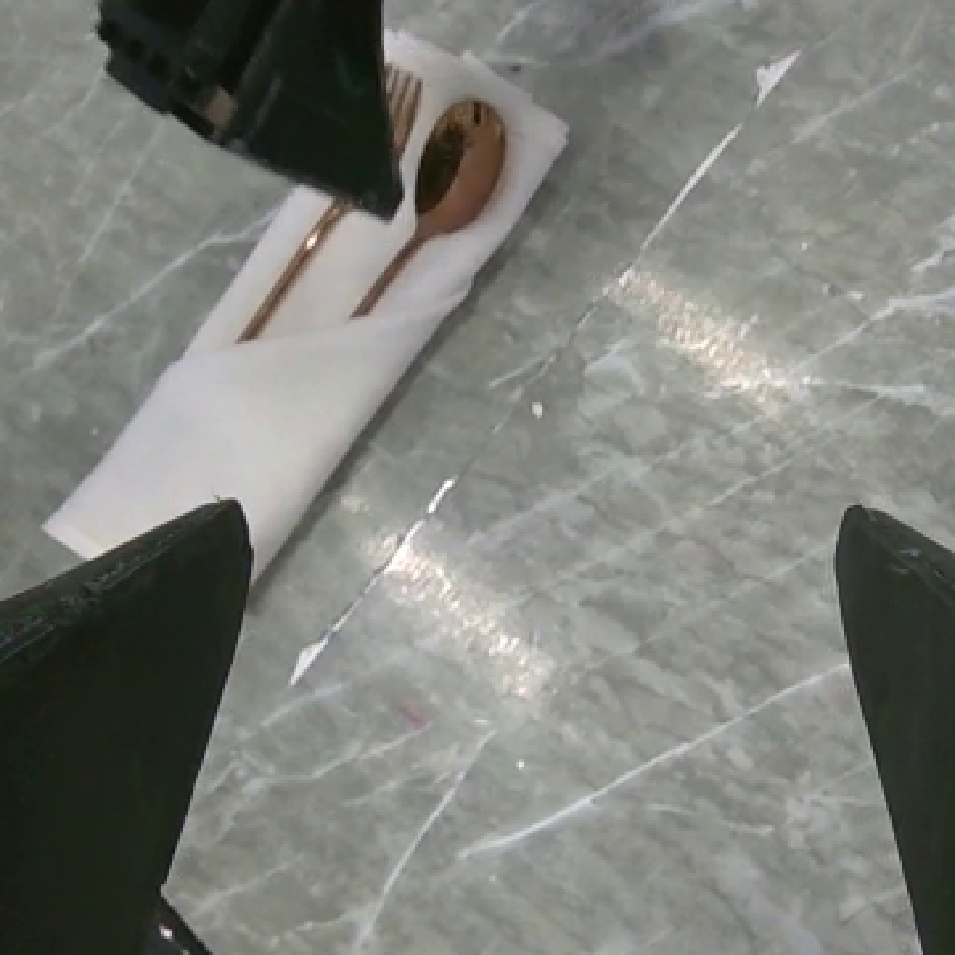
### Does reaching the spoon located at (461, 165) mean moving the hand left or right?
Left

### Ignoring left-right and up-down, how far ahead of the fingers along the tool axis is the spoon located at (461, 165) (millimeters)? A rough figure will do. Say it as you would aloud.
Two hundred forty-eight millimetres

